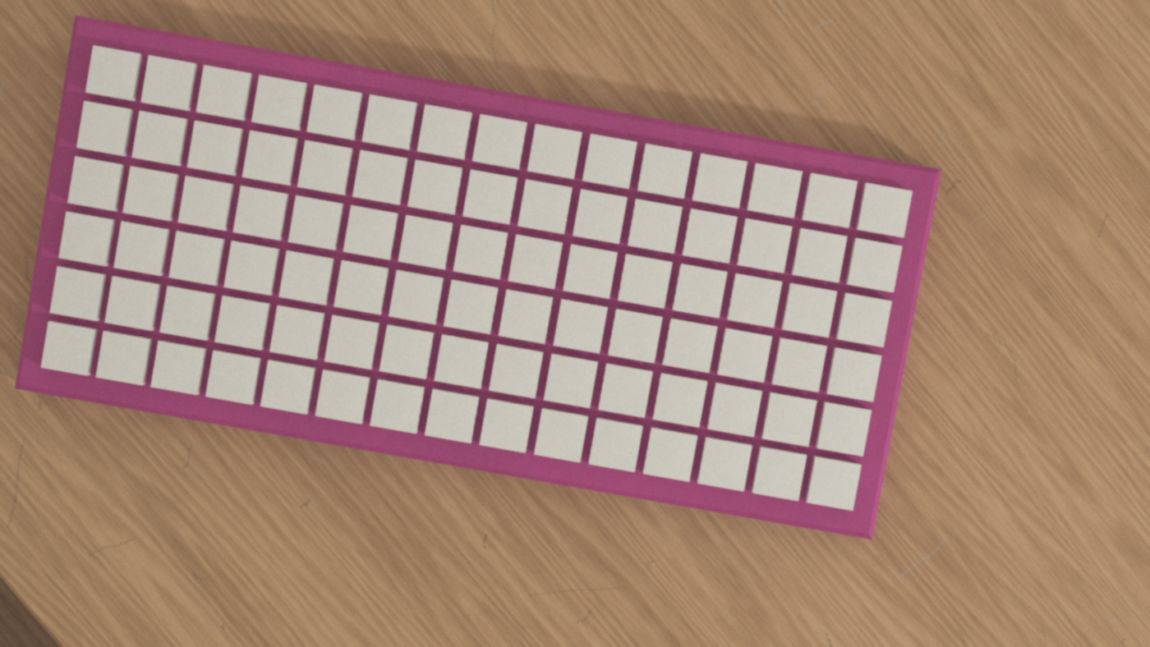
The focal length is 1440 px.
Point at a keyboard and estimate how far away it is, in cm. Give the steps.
Location: (475, 277)
Edge pixels: (45, 201), (906, 353)
Apparent size = √((906 - 45)² + (353 - 201)²) = 874 px
Real size ≈ 29.9 cm
Depth = focal length × real size / apparent size = 1440 × 29.9 / 874 = 49.3 cm
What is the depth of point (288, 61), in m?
0.490
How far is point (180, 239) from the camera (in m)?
0.490
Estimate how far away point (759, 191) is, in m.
0.489
